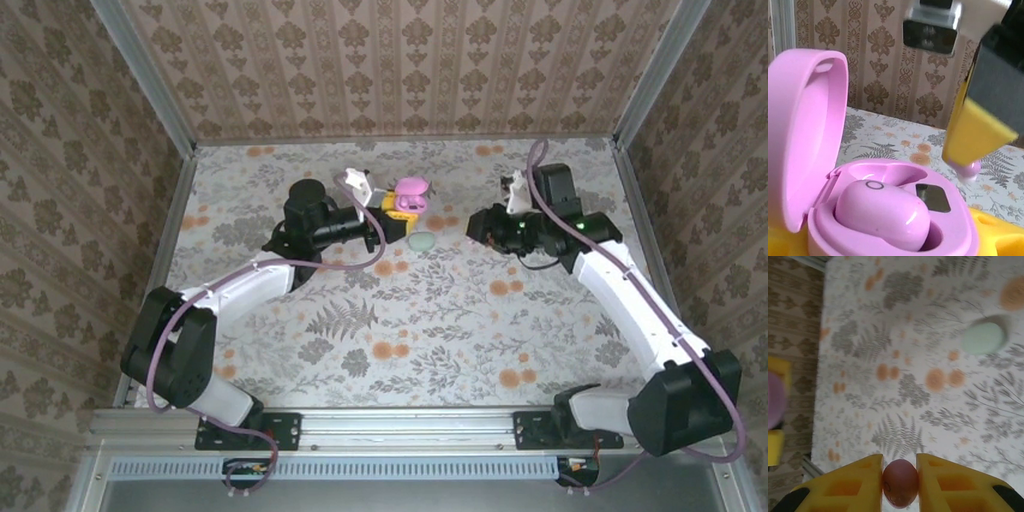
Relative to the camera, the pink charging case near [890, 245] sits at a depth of 6.1 cm.
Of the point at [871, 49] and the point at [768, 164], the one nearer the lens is the point at [768, 164].
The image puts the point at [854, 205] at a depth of 6.5 cm.
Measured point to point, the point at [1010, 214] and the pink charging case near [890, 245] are 46.5 cm apart.
